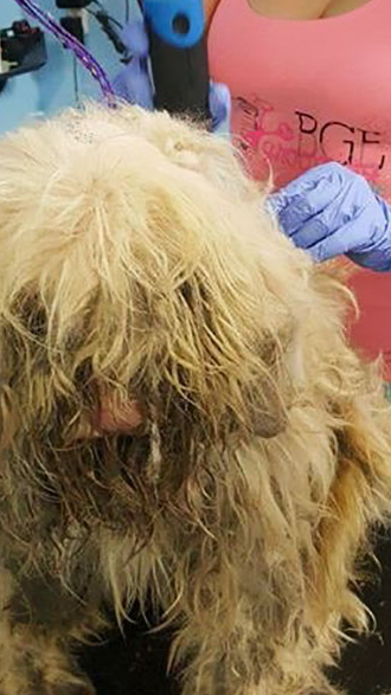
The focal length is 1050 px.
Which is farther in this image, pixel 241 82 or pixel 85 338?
pixel 241 82

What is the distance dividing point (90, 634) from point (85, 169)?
0.49 metres

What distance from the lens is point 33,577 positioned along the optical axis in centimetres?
95

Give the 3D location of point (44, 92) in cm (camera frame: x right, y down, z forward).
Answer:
(-36, -61, 250)

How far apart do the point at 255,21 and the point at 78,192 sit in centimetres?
52

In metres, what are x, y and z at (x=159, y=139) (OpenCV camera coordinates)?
(-0.03, -0.16, 0.82)

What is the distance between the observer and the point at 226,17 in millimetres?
1197

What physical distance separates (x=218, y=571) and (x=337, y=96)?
1.77 ft

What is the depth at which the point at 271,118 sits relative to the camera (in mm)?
1208

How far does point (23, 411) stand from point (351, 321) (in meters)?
0.45

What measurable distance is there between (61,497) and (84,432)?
2.8 inches

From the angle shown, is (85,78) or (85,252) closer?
(85,252)

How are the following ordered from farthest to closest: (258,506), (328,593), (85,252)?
(328,593) > (258,506) > (85,252)

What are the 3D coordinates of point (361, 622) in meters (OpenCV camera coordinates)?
(0.16, 0.27, 1.06)

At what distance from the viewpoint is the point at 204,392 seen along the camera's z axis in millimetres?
753

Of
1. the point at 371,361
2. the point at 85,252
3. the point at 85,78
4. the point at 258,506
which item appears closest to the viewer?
the point at 85,252

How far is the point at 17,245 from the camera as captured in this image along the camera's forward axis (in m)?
0.73

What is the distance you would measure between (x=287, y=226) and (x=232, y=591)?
31 cm

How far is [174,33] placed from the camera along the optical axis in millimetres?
898

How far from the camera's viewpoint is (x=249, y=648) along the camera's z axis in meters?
0.94

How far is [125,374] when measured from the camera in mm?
729

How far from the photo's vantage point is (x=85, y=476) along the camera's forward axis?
30.9 inches

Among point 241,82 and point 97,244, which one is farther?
point 241,82
